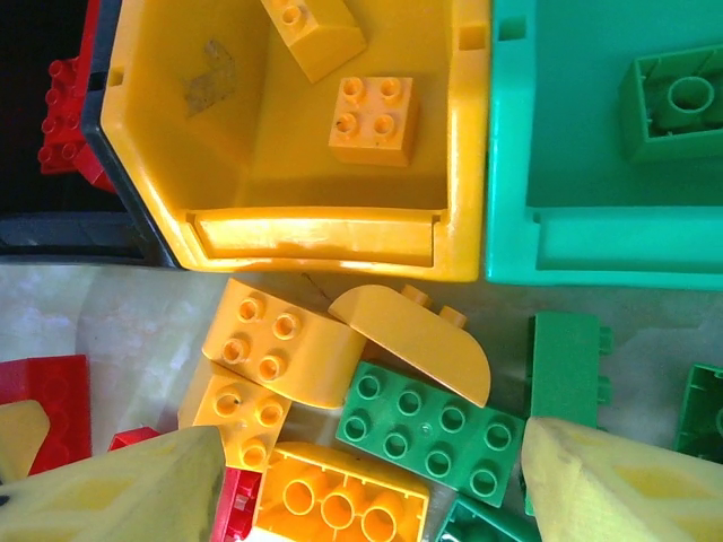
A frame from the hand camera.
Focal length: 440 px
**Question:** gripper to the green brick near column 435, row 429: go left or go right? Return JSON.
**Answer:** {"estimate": "right"}

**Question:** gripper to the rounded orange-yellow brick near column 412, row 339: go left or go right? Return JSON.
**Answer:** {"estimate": "right"}

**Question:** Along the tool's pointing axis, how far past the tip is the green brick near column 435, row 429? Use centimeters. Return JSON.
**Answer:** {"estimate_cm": 5.0}

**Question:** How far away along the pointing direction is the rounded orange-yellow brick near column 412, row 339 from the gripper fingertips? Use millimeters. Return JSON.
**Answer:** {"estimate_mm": 59}

